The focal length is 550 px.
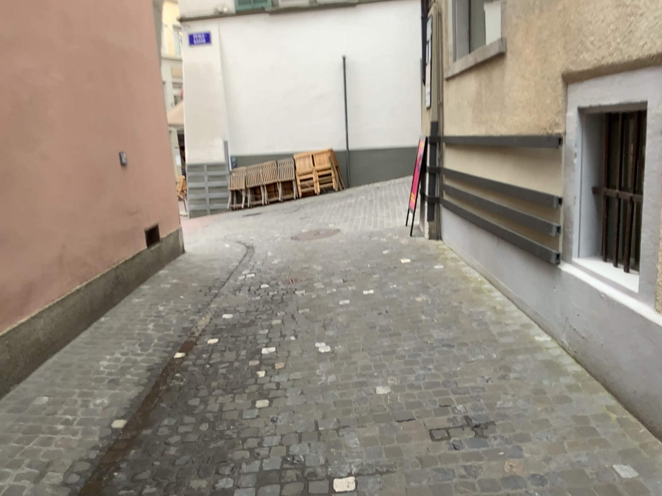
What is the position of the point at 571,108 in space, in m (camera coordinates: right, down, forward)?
(1.39, -0.79, 3.08)

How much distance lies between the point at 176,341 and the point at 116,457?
1635 millimetres

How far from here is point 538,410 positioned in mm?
2844

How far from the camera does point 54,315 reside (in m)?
3.98

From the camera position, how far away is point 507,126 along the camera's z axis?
164 inches

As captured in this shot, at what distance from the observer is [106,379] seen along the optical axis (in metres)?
3.77

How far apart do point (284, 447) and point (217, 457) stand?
334 mm

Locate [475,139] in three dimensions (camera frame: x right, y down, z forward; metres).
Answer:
(1.35, -0.98, 4.92)

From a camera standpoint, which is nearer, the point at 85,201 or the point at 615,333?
the point at 615,333

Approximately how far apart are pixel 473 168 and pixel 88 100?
345 cm

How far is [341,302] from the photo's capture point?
15.7 feet

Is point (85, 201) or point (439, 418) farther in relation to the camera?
point (85, 201)

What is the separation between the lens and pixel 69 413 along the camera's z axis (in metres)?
3.24

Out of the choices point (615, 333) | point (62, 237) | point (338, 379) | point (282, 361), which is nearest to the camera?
point (615, 333)

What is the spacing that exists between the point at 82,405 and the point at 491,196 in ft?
11.2

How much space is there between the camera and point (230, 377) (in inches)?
144

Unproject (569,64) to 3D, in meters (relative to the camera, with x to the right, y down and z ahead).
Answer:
(1.38, -1.04, 3.10)

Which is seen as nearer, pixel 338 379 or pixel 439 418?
pixel 439 418

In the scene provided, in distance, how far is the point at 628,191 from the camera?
312 centimetres

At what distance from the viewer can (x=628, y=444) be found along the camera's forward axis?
2.45m

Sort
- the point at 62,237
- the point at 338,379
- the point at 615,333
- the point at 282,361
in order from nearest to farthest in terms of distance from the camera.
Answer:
the point at 615,333 < the point at 338,379 < the point at 282,361 < the point at 62,237

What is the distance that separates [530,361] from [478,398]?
530mm

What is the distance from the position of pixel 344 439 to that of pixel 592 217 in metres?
1.92
